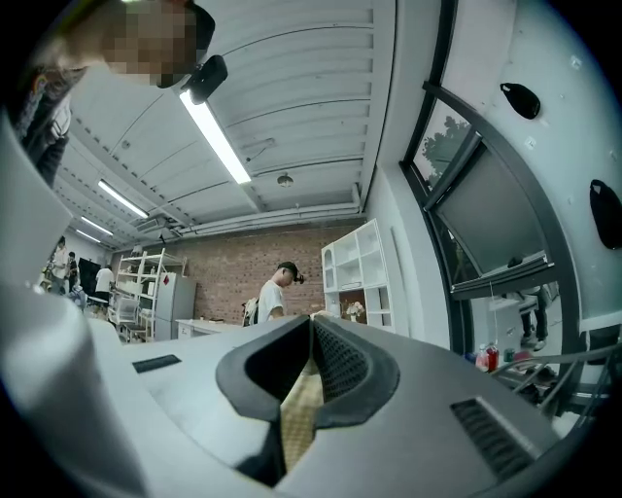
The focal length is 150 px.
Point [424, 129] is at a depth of 1.021 m.
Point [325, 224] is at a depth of 2.641 m.
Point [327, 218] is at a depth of 2.541 m.
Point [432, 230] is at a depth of 1.123 m.
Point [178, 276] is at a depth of 2.099 m.
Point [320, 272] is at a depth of 2.318 m.
